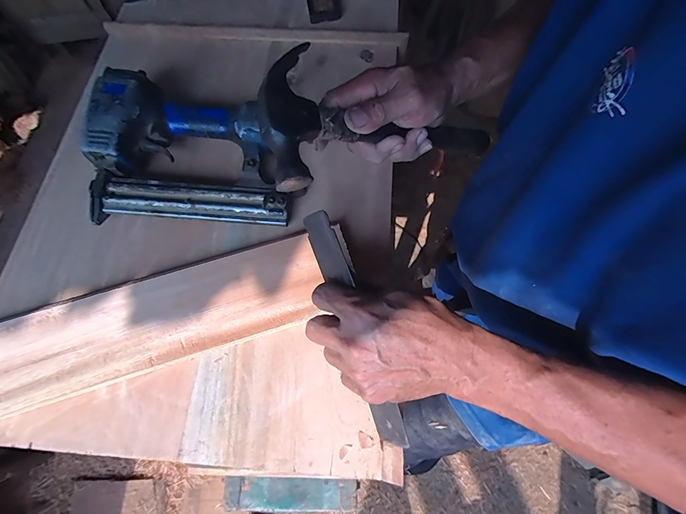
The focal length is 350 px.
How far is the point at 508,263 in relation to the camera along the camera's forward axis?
0.294 m

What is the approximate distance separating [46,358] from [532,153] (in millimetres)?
452

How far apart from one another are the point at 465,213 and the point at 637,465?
0.240m

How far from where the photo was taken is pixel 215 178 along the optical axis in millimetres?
400

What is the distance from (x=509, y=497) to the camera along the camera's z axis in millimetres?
1059

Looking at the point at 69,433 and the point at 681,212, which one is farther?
the point at 69,433

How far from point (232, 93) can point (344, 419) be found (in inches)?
15.89

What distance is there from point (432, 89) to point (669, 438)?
29.4 centimetres

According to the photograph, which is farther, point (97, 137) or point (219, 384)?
point (97, 137)

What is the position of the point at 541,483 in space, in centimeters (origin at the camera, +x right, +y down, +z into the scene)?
(61.1, 70.0, 106.6)

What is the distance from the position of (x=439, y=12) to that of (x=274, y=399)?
1.882 metres

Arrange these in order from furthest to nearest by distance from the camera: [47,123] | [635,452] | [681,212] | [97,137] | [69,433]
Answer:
[47,123]
[97,137]
[69,433]
[635,452]
[681,212]

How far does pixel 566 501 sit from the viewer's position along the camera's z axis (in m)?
1.054

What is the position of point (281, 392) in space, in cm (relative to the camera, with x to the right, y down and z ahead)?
(-5.6, 12.4, 31.6)

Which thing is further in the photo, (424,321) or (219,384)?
(219,384)

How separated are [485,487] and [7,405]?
47.80 inches

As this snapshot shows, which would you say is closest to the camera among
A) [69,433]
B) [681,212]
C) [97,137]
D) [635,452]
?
[681,212]

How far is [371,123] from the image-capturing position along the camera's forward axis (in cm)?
28.8

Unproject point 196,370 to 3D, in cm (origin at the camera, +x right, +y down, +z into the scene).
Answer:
(-13.8, 10.7, 32.5)

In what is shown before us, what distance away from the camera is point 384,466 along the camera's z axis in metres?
0.291

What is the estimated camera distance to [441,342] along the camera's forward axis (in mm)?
242

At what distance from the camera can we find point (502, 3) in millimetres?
1297

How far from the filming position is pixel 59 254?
373 millimetres
